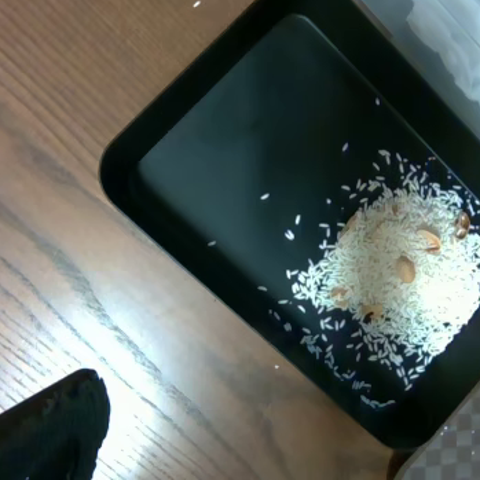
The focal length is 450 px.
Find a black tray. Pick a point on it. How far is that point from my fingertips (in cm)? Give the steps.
Where the fingertips would meet: pixel (293, 392), depth ≈ 9.5 cm
Black tray: pixel (226, 136), depth ≈ 30.0 cm
Forward = object depth - fingertip depth = 30.0 - 9.5 = 20.5 cm
Right of the fingertips ≈ -4.7 cm
Down from the fingertips ≈ -9.9 cm
Distance = √(forward² + right² + down²) = √(20.5² + (-4.7)² + (-9.9)²) = 23.2 cm
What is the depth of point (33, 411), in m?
0.073
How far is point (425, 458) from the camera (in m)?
0.330
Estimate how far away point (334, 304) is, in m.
0.315
